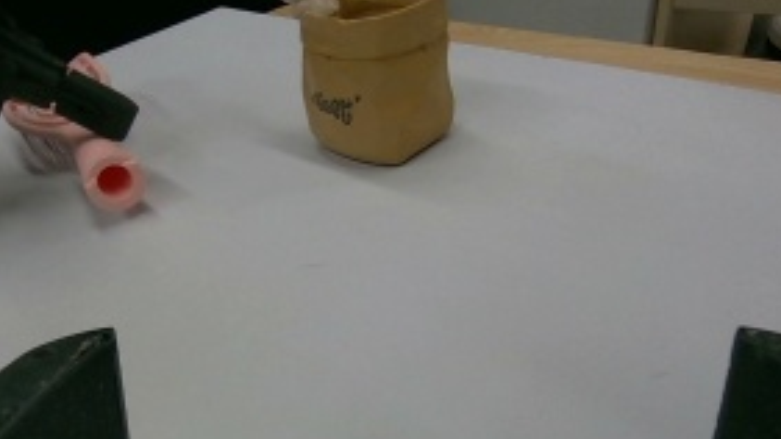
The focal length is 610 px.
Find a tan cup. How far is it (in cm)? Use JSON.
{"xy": [379, 95], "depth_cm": 29.9}
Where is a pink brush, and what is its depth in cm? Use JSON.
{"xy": [62, 145], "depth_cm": 38.5}
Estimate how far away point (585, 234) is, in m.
0.256
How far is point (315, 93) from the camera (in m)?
0.322
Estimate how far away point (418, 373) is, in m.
0.211
